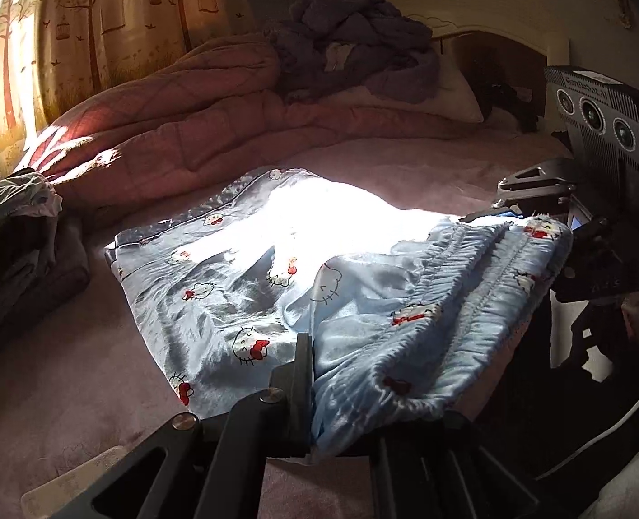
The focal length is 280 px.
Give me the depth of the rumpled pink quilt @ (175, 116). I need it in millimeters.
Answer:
455mm.
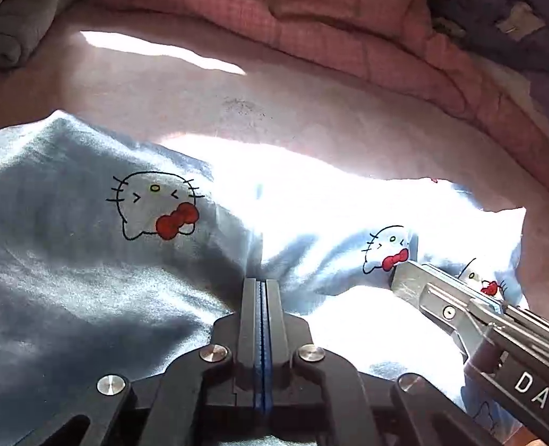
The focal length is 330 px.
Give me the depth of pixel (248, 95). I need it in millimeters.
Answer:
239mm.
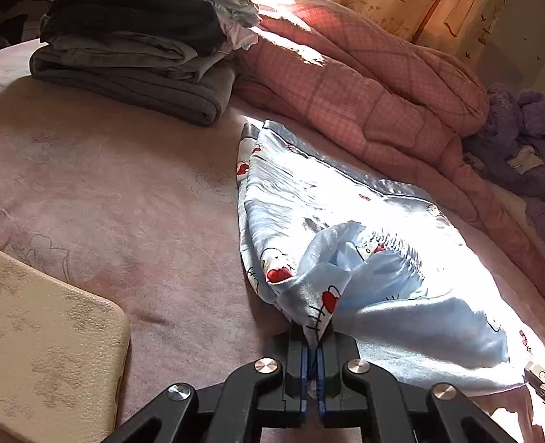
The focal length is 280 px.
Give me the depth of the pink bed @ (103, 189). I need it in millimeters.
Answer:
155mm.
